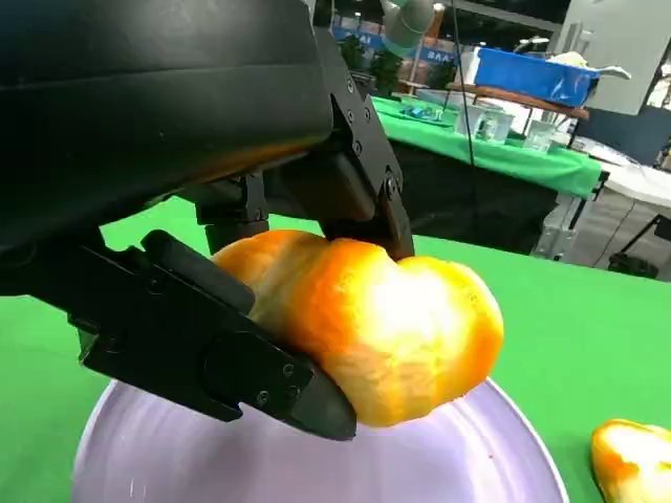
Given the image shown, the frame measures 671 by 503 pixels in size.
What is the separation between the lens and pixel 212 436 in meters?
0.184

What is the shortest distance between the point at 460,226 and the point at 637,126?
102.8 cm

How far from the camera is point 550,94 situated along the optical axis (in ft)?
2.743

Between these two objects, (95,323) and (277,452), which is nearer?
(95,323)

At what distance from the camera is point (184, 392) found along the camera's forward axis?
0.085 m

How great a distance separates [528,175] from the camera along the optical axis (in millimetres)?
801

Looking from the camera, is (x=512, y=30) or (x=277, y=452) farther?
(x=512, y=30)

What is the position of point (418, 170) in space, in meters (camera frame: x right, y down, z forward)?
(0.152, -0.164, 0.812)

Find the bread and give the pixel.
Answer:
[398, 326]

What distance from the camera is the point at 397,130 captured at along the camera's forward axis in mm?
787

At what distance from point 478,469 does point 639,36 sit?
1.256m

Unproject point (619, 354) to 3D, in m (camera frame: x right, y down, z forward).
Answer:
(0.220, 0.081, 0.323)

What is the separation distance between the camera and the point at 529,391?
0.853 feet

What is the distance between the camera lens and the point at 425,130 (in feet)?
2.589

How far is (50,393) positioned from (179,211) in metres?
0.261

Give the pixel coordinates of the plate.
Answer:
(460, 462)

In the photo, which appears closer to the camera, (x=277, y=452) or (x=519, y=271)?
(x=277, y=452)

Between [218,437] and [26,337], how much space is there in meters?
0.124

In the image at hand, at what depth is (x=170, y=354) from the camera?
83mm
